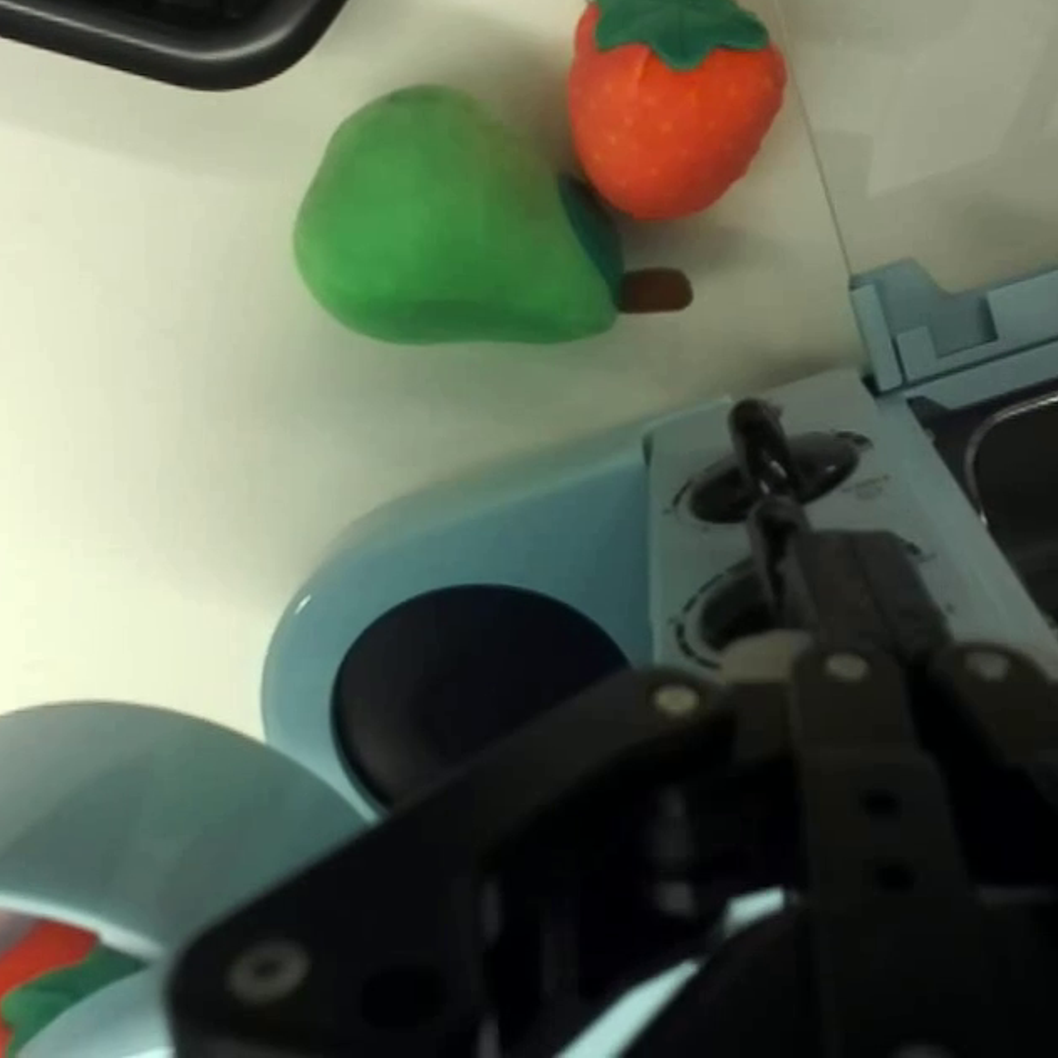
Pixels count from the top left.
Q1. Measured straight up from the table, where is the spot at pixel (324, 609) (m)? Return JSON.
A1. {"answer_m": 0.024}

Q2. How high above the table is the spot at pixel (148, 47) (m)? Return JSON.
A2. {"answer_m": 0.025}

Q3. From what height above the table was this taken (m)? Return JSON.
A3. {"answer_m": 0.336}

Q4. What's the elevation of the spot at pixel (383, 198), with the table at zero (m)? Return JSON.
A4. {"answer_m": 0.059}

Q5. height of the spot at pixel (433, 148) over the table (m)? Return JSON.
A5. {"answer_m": 0.050}

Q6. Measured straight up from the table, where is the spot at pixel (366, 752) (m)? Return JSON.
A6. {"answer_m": 0.029}

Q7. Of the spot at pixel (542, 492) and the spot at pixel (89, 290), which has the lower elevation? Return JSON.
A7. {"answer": "spot at pixel (89, 290)"}

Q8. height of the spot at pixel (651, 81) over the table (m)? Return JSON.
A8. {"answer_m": 0.049}

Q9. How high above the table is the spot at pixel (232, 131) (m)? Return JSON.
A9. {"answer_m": 0.000}

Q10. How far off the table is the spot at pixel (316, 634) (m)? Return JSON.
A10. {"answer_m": 0.025}

